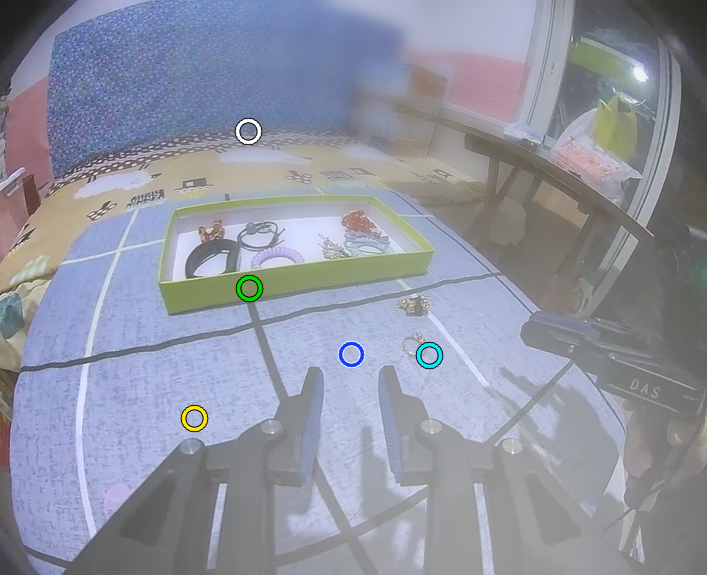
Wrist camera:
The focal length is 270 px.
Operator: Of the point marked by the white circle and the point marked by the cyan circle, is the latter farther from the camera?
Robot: No
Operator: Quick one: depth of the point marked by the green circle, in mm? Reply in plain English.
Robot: 216 mm from the camera.
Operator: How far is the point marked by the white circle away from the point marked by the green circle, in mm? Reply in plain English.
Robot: My estimate is 1322 mm.
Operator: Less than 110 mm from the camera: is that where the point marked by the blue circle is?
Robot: No
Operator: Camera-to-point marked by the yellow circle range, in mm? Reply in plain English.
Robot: 140 mm.
